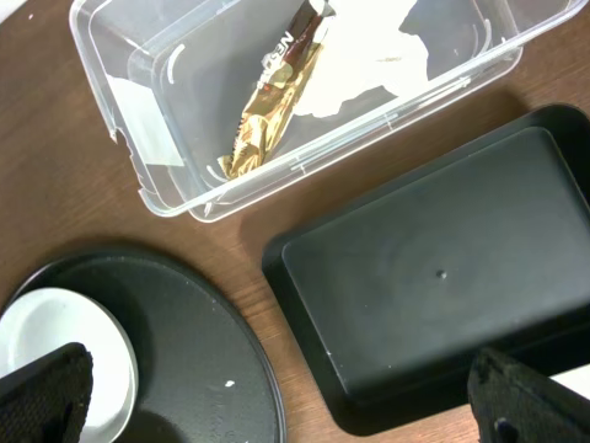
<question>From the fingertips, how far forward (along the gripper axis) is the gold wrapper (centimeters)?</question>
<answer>25.2 centimetres</answer>
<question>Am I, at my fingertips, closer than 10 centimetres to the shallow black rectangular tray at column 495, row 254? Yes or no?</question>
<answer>No</answer>
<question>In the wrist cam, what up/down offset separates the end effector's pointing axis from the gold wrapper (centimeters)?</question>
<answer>5.4 centimetres up</answer>
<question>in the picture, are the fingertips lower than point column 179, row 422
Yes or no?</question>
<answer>No</answer>
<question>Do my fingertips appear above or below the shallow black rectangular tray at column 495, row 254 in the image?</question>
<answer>Below</answer>
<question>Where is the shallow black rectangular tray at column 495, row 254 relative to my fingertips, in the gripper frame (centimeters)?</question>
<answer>18.2 centimetres right, 9.3 centimetres down, 22.1 centimetres forward</answer>
